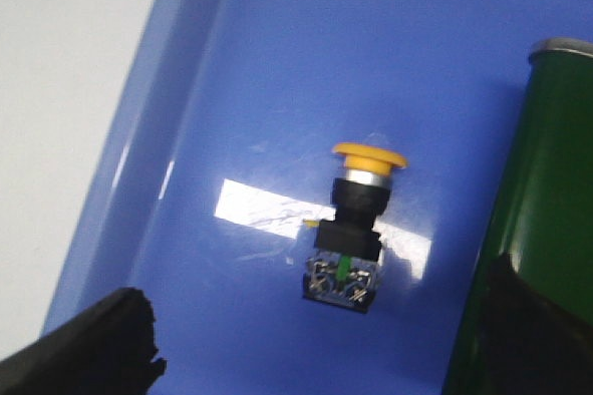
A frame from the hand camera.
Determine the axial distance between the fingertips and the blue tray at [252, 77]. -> Still 18.3 centimeters.
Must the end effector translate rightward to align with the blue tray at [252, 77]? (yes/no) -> no
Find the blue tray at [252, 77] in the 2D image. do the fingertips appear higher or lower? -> The fingertips are lower in the 2D image.
